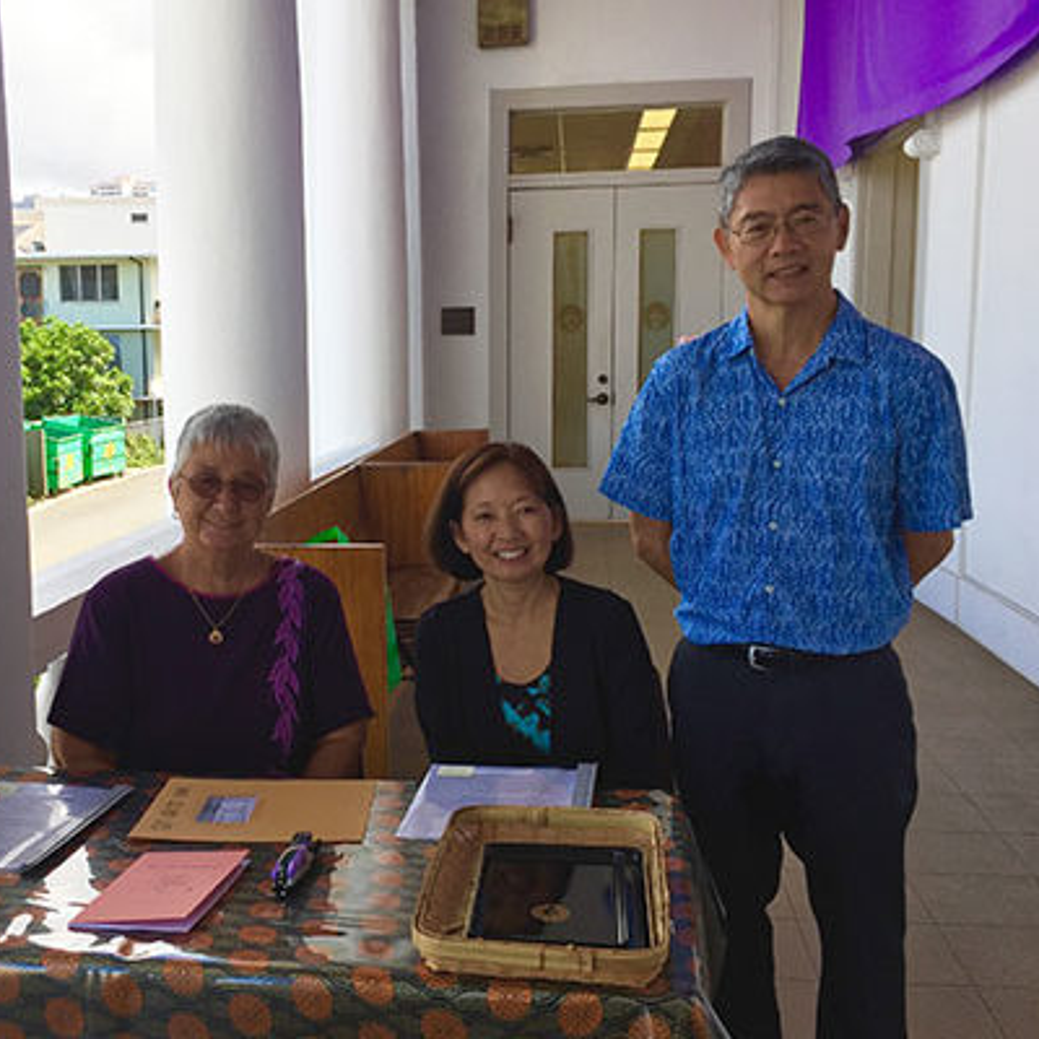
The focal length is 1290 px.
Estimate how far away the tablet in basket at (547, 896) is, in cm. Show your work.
Opposite edges: (475, 895), (648, 904)
Real size ~ 17.8 cm
Size in pixels = sqrt((648 - 475)**2 + (904 - 895)**2) = 173 px
Depth = focal length * real size / size in pixels = 1290 * 17.8 / 173 = 132.7 cm
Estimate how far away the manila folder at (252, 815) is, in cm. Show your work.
Opposite edges: (143, 810), (372, 812)
Real size ~ 28.8 cm
Size in pixels = sqrt((372 - 143)**2 + (812 - 810)**2) = 229 px
Depth = focal length * real size / size in pixels = 1290 * 28.8 / 229 = 162.2 cm
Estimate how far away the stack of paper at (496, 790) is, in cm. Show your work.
Opposite edges: (409, 803), (592, 803)
Real size ~ 23.6 cm
Size in pixels = 592 - 409 = 183 px
Depth = focal length * real size / size in pixels = 1290 * 23.6 / 183 = 166.4 cm
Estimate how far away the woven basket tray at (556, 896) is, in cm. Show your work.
Opposite edges: (415, 901), (669, 901)
Real size ~ 25.9 cm
Size in pixels = 669 - 415 = 254 px
Depth = focal length * real size / size in pixels = 1290 * 25.9 / 254 = 131.5 cm
